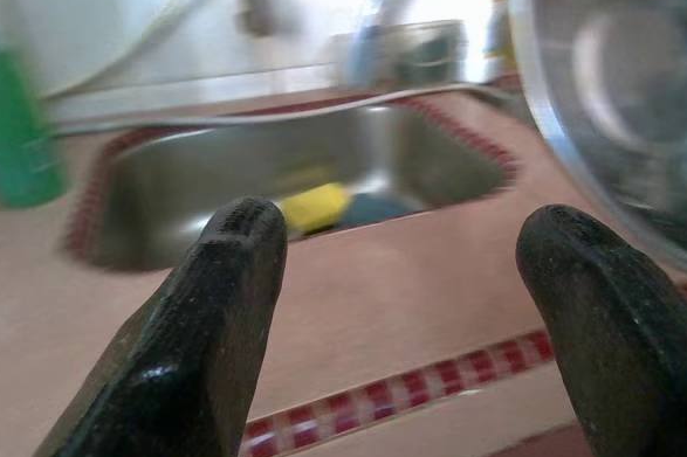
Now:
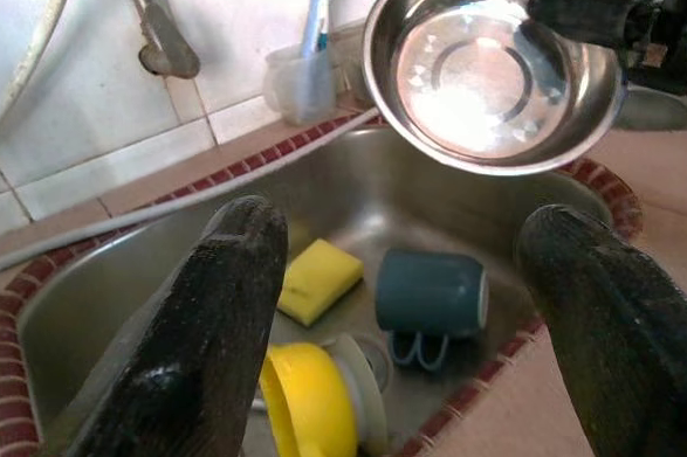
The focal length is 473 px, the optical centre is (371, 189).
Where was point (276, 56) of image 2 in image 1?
[338, 38]
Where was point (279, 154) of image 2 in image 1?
[315, 109]
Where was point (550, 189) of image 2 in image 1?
[488, 177]
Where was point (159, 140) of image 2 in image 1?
[239, 79]
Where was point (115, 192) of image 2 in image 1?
[198, 105]
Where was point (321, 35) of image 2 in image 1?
[371, 28]
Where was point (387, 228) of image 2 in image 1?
[389, 192]
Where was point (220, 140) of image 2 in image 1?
[283, 91]
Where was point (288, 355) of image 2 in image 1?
hidden
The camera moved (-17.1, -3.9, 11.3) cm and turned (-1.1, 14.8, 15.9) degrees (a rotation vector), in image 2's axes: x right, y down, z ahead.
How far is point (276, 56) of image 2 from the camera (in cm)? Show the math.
Match in image 1: (338, 38)
Lens distortion: small
Without the rotation = (338, 38) rotated by (1.1, -14.8, -15.9) degrees = (165, 51)
Disparity in x = 165 - 276 = -111 px
Pixels from centre = 165 - 371 = -206 px
Depth = (focal length * move right - pixels from centre * move ahead) / disparity = (473 * (-17.1) - (-206) * 11.3) / (-111) = (-8088.3 - (-2327.8)) / (-111) = -5760.5 / (-111) = 51.9 cm
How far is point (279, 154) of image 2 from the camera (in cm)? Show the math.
Match in image 1: (315, 109)
Lens distortion: small
Without the rotation = (315, 109) rotated by (1.1, -14.8, -15.9) degrees = (162, 131)
Disparity in x = 162 - 279 = -117 px
Pixels from centre = 162 - 371 = -209 px
Depth = (focal length * move right - pixels from centre * move ahead) / disparity = (473 * (-17.1) - (-209) * 11.3) / (-117) = (-8088.3 - (-2361.7)) / (-117) = -5726.6 / (-117) = 48.9 cm
